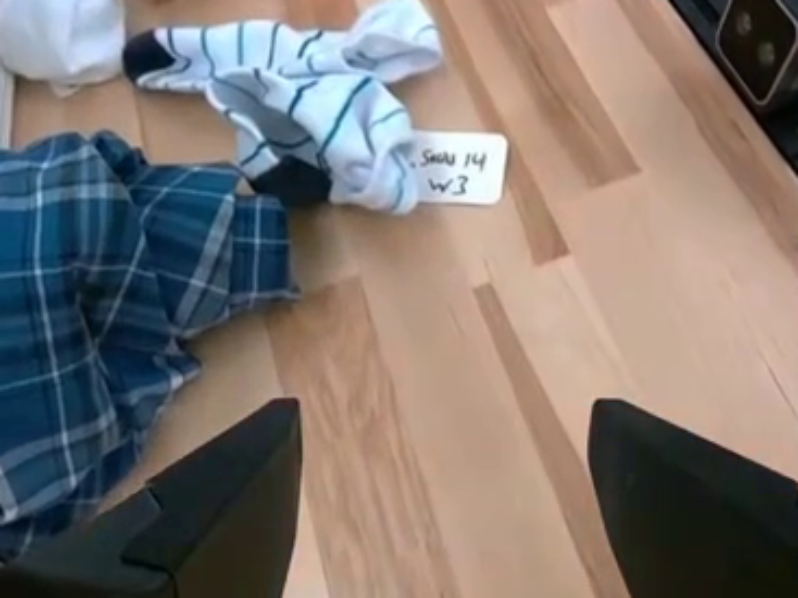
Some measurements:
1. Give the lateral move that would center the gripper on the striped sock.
0.048 m to the left.
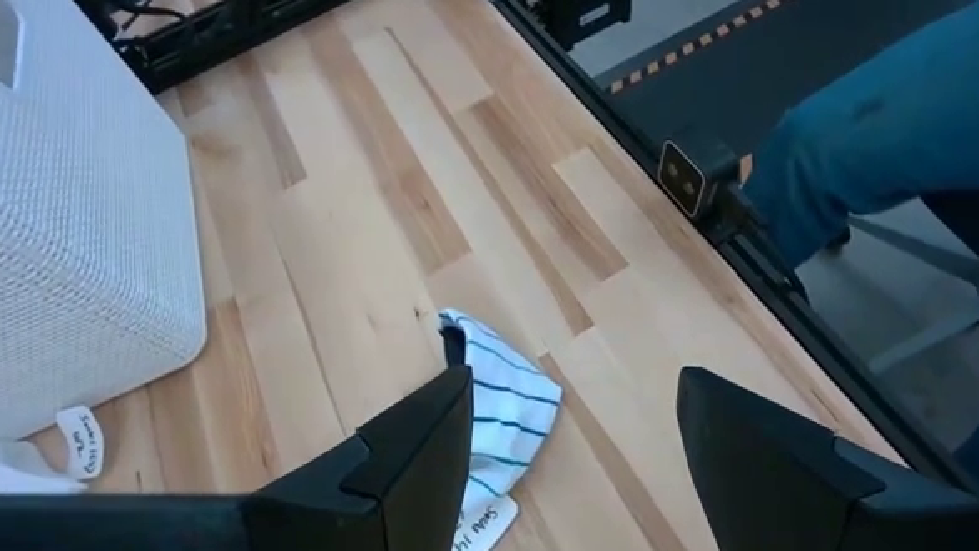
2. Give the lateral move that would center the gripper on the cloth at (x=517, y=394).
0.017 m to the left.
